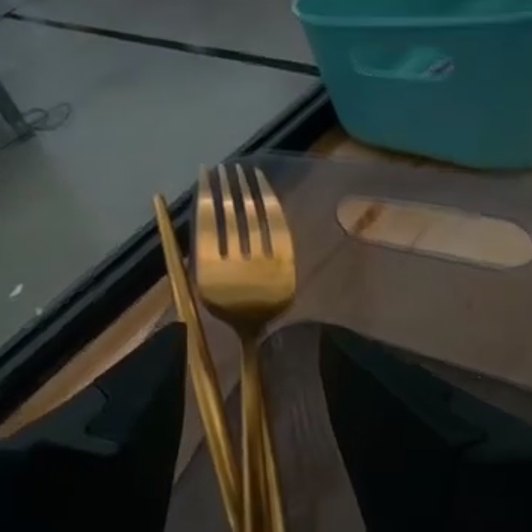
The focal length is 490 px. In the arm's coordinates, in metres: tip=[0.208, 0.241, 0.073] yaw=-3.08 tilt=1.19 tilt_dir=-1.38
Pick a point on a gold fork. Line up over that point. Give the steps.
Gold fork: at (245, 277)
Going straight down, the gripper lands at: (321, 493)
Gap right in the picture ~ -0.003 m
Gap up in the picture ~ 0.022 m
Picture right, in the arm's axes = (cos(yaw), sin(yaw)) = (cos(-3.08), sin(-3.08)) = (-0.998, -0.062)
Picture up, in the arm's axes = (-sin(yaw), cos(yaw)) = (0.062, -0.998)
Move = gap right * picture right + gap up * picture up = -0.003 * (-0.998, -0.062) + 0.022 * (0.062, -0.998) = (0.004, -0.022) m
Goal = tip + move = (0.208, 0.241) + (0.004, -0.022) = (0.212, 0.219) m
Distance to move = sqrt(0.004**2 + (-0.022)**2) = 0.022 m
Already lined up (within 0.02 m)? 0.022 >= 0.02, so no
